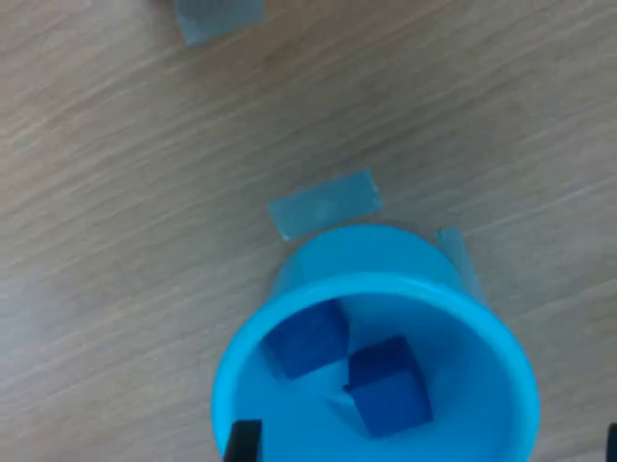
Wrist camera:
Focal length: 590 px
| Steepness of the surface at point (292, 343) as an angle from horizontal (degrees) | 12 |
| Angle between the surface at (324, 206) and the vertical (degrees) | 90 |
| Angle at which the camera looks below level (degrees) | 70 |
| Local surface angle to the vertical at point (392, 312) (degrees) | 88 |
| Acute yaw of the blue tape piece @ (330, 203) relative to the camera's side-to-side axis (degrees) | 20 |
